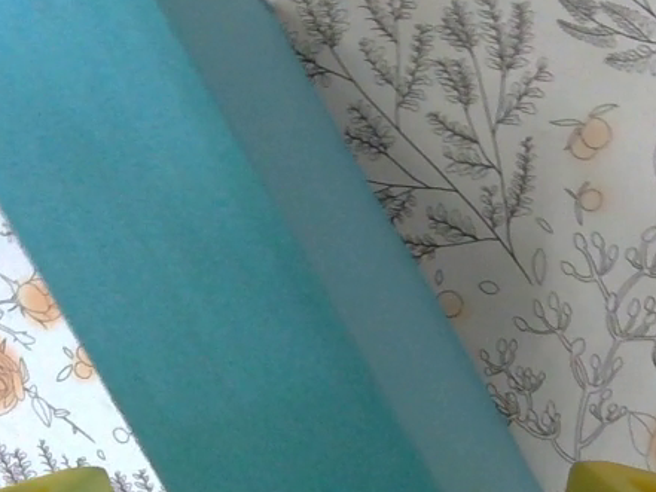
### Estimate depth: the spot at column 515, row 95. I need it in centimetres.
18.2 cm.

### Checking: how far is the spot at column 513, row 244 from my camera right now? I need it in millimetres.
186 mm.

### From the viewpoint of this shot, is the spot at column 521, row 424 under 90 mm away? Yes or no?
No.

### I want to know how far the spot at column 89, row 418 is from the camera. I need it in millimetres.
213 mm.

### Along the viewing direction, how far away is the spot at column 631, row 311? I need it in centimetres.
18.3 cm.

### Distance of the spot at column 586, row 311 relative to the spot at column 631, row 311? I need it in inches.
0.5 in.

